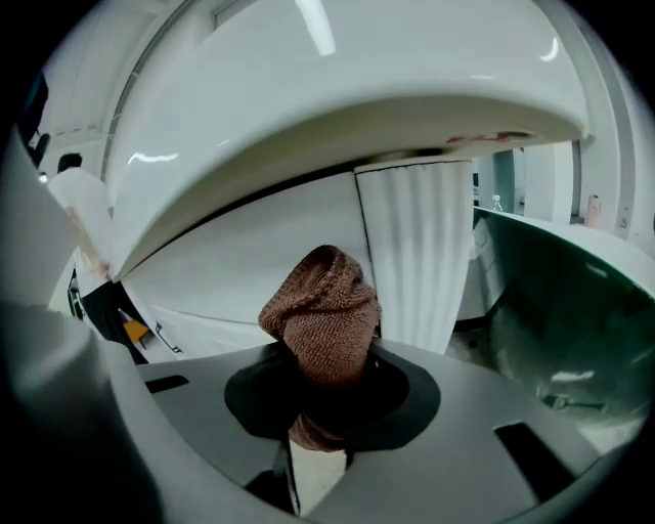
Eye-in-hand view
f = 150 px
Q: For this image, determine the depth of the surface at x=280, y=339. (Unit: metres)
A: 0.084
